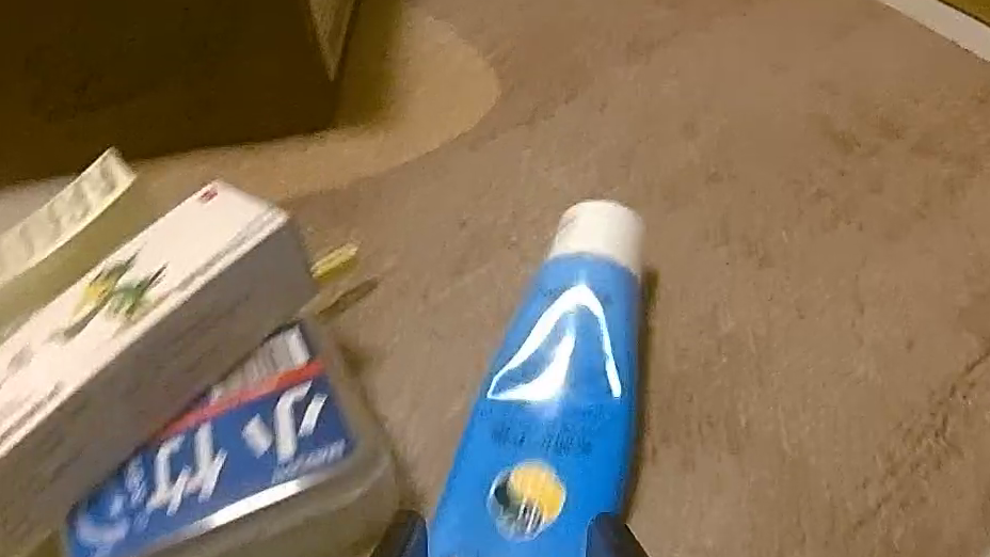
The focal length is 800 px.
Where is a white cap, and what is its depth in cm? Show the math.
Pixel: (600, 225)
Edge pixels: (558, 224), (642, 242)
Size in the image = √((642 − 558)² + (242 − 224)²) = 86 px
Actual size ≈ 2.5 cm
Distance from the camera = focal length × actual size / size in the image = 800 × 2.5 / 86 = 23.3 cm
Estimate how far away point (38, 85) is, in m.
0.279
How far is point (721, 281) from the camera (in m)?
0.239
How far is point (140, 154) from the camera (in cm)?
31.3
